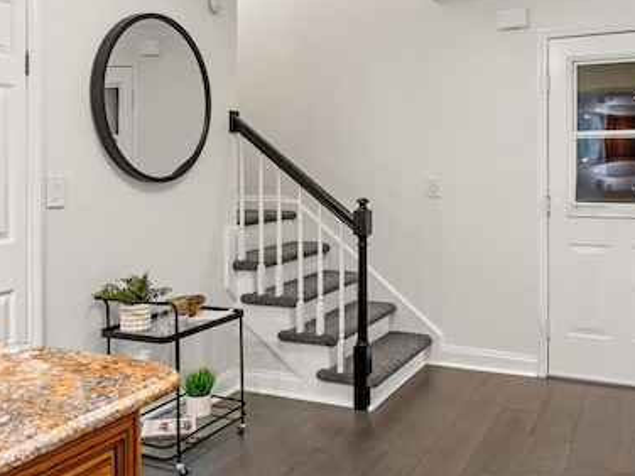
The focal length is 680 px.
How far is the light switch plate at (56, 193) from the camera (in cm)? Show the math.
Edge pixels: (54, 173), (54, 209)
Actual span ≈ 14.1 cm
Apparent span = 209 - 173 = 36 px
Depth = focal length * actual span / apparent span = 680 * 14.1 / 36 = 266.3 cm
